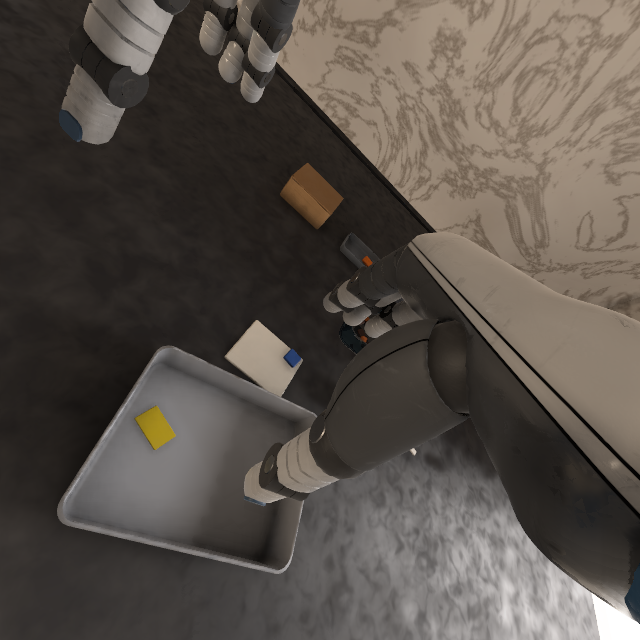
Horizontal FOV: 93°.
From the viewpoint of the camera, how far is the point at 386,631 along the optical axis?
0.470 metres

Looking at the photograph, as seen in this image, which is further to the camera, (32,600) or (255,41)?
(32,600)

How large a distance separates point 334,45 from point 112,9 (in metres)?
1.267

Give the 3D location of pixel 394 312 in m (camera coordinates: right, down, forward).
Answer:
(0.065, -0.007, 0.264)

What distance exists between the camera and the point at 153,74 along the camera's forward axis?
686 millimetres

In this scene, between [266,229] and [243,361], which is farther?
[266,229]

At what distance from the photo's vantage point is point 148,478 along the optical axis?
377mm

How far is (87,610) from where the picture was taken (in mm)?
309

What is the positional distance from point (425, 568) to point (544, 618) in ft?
1.305

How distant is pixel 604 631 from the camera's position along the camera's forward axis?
6.815ft

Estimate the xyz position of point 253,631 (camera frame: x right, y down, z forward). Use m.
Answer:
(-0.083, 0.389, 0.378)

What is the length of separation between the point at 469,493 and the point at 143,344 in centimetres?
76.3

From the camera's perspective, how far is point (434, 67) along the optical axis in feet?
3.329

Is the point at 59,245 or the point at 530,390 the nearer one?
the point at 530,390

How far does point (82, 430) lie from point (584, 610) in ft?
3.989

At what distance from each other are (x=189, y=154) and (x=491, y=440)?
0.760m

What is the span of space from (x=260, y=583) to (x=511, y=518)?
0.683 m

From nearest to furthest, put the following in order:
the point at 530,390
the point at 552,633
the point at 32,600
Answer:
the point at 530,390 → the point at 32,600 → the point at 552,633

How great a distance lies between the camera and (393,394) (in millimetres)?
103

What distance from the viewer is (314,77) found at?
1155 mm

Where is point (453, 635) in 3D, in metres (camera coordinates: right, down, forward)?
(0.236, 0.557, 0.534)

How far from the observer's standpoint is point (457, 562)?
0.606 m

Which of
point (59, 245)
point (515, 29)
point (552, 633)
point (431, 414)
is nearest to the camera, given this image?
point (431, 414)
